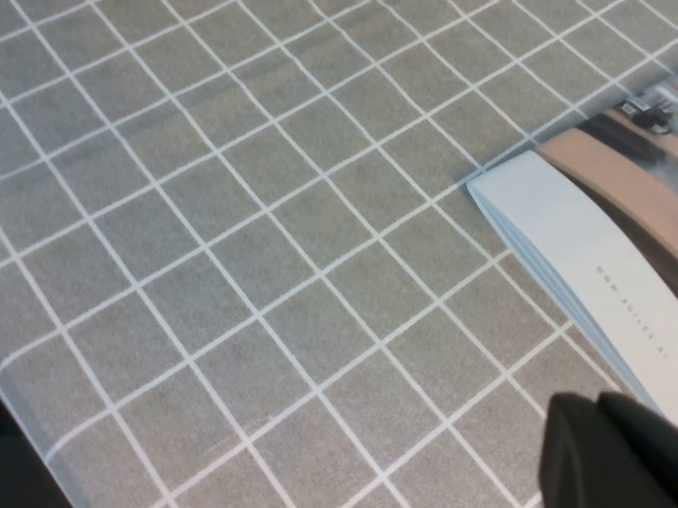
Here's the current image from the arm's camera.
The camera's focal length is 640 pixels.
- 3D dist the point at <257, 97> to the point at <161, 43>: 7 centimetres
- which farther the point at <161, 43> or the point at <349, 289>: The point at <161, 43>
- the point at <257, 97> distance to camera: 38 centimetres
